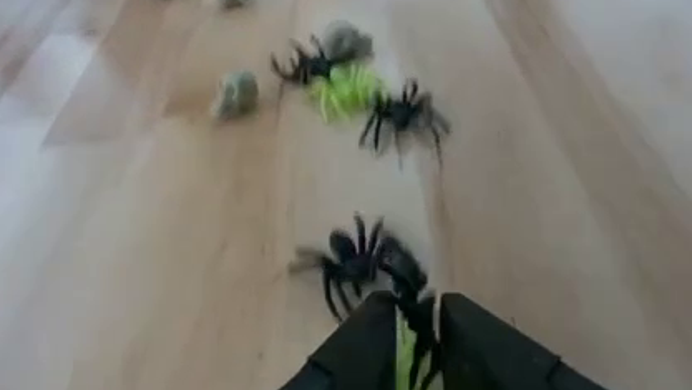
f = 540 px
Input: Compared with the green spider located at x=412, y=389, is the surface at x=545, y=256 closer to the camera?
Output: no
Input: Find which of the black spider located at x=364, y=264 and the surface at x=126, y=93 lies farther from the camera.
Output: the surface at x=126, y=93
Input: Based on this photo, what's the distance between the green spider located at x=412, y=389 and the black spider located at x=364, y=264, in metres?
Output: 0.036 metres
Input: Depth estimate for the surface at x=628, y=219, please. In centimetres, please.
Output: 13.7 centimetres
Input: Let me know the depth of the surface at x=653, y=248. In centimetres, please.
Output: 12.9 centimetres
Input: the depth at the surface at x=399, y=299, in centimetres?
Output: 11.9 centimetres
